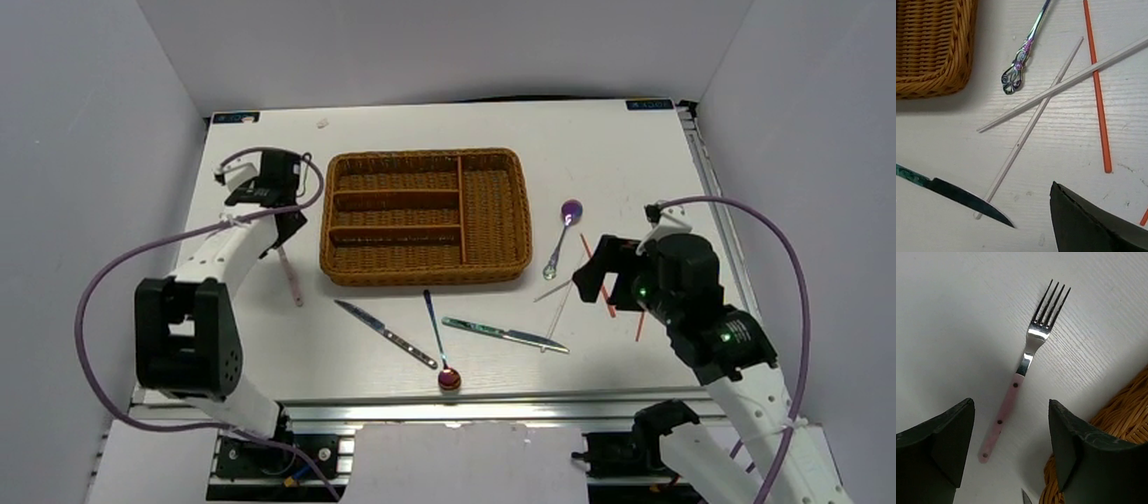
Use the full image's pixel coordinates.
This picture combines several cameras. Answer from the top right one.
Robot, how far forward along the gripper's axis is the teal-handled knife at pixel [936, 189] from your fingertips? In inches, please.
Approximately 4.4 inches.

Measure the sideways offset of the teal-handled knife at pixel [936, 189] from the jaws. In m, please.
0.052 metres to the left or so.

